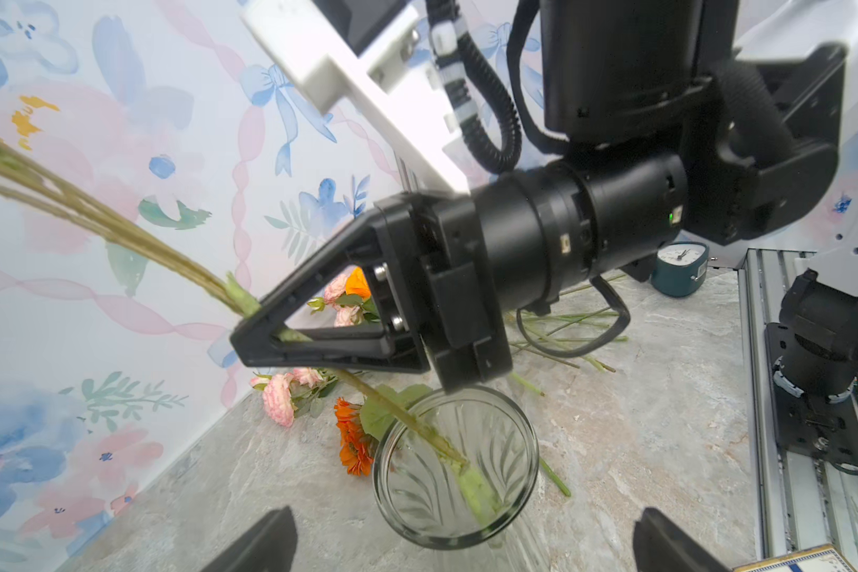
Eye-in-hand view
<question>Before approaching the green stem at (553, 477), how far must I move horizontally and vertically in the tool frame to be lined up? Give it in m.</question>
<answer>right 0.101 meters, then down 0.239 meters</answer>
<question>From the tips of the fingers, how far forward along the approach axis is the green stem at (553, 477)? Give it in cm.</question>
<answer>around 22.0 centimeters</answer>
